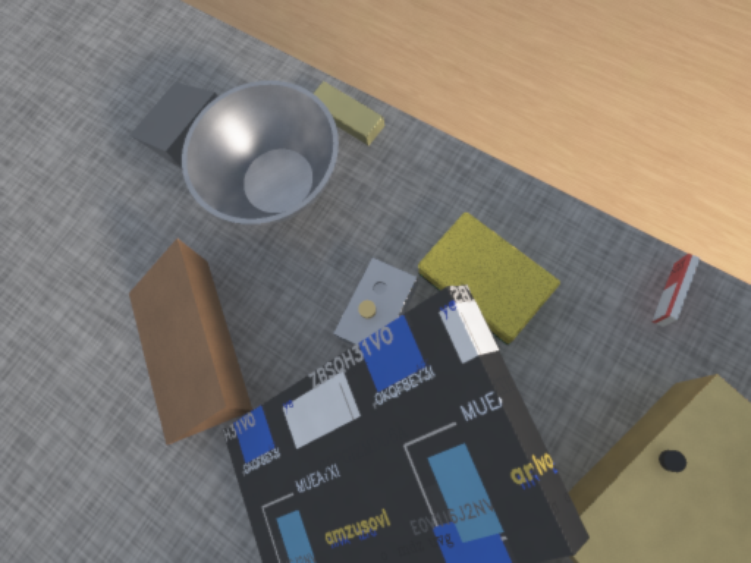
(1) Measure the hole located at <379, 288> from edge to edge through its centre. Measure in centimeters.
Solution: 1
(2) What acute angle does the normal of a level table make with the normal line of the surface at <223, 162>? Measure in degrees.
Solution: 58
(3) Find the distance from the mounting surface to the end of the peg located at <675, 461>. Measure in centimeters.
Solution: 1
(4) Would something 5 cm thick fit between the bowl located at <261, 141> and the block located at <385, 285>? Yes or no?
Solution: yes
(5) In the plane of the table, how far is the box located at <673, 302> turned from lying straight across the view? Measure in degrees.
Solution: 63
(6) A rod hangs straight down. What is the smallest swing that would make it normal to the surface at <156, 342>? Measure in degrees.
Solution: 38
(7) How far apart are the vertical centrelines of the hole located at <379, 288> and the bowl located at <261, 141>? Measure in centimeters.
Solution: 15
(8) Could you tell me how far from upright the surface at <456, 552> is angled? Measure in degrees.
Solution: 52
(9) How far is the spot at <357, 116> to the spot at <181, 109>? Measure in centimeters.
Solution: 18
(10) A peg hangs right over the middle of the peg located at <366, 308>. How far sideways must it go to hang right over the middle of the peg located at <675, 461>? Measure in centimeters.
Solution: 24
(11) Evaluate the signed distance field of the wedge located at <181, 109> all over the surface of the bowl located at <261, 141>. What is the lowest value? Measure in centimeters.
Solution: 3
